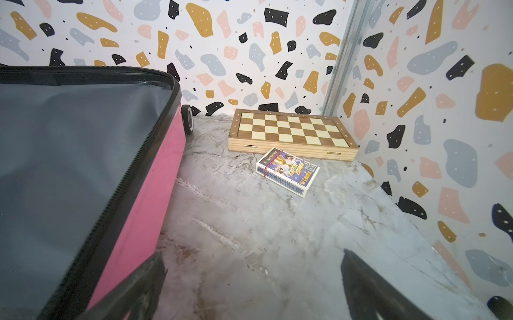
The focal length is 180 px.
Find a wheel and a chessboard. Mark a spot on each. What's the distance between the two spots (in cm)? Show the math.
Wheel: at (191, 124), depth ≈ 35.7 cm
Chessboard: at (307, 136), depth ≈ 34.5 cm
Difference in the image plane ≈ 22.8 cm
Depth difference = 35.7 - 34.5 = 1.2 cm
Straight-line distance = √(difference in the image plane² + depth difference²) = √(22.8² + 1.2²) = 22.8 cm
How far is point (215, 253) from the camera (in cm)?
19.9
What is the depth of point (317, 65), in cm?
44.6
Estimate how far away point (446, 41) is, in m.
0.253
